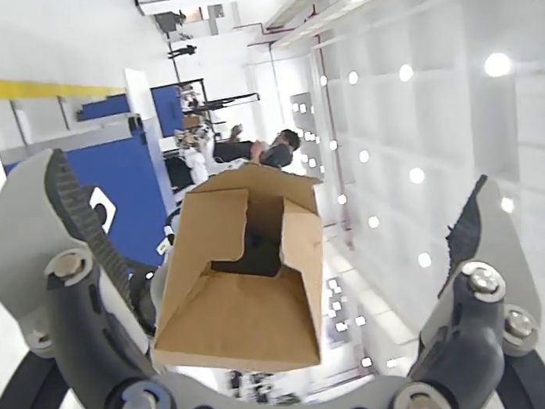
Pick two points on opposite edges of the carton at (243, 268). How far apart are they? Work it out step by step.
Actual size ~ 9.6 cm
Opposite edges: (235, 369), (253, 165)
Size in pixels = sqrt((253 - 235)**2 + (369 - 165)**2) = 205 px
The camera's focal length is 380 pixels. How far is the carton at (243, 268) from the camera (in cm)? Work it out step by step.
Depth = focal length * actual size / size in pixels = 380 * 9.6 / 205 = 17.8 cm
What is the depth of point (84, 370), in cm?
6.6
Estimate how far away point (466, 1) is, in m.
4.944
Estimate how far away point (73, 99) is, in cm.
286.5
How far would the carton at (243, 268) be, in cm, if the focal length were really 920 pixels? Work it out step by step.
Depth = focal length * actual size / size in pixels = 920 * 9.6 / 205 = 43.1 cm
